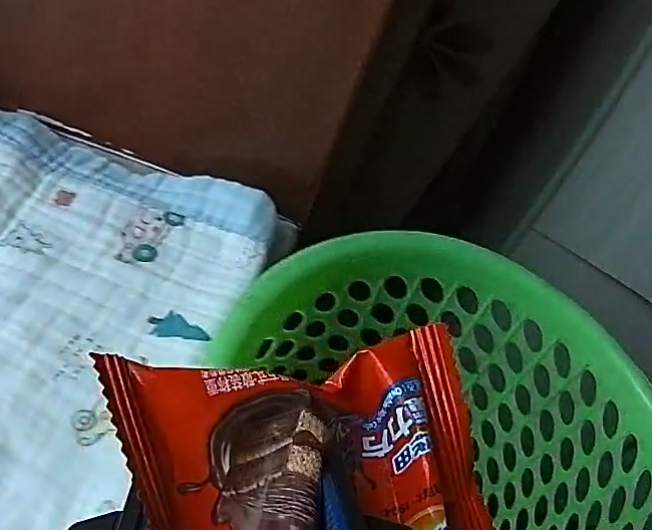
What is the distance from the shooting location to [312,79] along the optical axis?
0.313m

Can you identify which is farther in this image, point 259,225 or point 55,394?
point 259,225

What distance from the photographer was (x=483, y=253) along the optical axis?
0.337 metres

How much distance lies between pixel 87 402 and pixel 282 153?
0.573ft

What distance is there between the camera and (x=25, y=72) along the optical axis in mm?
349

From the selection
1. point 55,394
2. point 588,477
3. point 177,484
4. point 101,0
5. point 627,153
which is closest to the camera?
point 177,484

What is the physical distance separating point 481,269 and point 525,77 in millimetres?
390

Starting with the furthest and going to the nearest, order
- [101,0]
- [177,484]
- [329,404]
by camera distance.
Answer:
[101,0] → [329,404] → [177,484]

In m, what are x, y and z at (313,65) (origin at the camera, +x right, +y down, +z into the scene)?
(-0.004, -0.103, 0.308)

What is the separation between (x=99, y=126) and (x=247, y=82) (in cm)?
10.8

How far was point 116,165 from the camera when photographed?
35.9 centimetres

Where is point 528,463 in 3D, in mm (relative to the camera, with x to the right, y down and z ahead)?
(134, 124, 371)

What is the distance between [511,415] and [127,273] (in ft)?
0.815

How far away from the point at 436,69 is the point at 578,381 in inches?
14.91

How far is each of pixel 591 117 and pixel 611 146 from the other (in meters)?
0.031

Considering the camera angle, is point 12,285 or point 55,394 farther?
point 12,285

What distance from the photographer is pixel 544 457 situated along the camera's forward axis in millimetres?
363

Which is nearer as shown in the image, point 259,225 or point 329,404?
point 329,404

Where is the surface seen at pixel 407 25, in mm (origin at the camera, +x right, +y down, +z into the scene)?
(44, -121, 296)

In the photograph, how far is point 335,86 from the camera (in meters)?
0.312

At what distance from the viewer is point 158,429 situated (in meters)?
0.103

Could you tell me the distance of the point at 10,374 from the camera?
250mm

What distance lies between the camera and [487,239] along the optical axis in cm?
66.5
